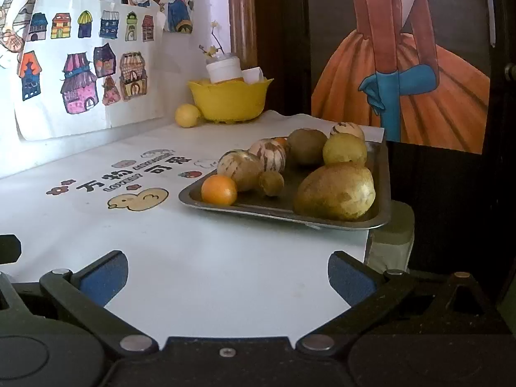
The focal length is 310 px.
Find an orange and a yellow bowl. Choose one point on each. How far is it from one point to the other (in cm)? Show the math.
Orange: at (218, 189), depth ≈ 29.6 cm
Yellow bowl: at (227, 102), depth ≈ 68.5 cm
Gap across the image ≈ 18.3 cm
Depth gap = 68.5 - 29.6 = 38.9 cm
Straight-line distance = √(gap across the image² + depth gap²) = √(18.3² + 38.9²) = 43.0 cm
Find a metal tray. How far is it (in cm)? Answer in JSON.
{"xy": [379, 218], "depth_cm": 23.0}
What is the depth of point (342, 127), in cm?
43.9
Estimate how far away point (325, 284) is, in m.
0.193
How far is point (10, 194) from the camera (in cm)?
34.7
